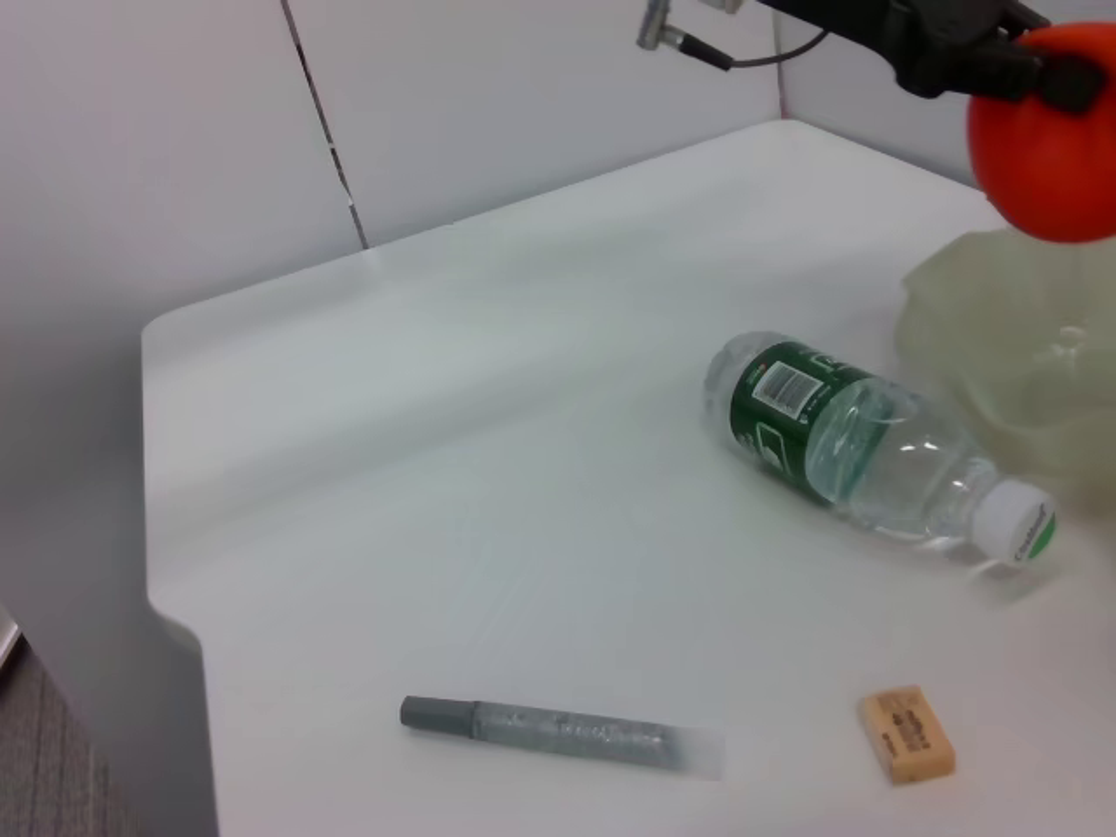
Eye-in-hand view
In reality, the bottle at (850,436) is 7 cm wide.
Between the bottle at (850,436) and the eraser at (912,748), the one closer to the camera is the eraser.
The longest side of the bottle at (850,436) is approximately 18 cm.
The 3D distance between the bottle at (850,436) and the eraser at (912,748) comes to 15 cm.
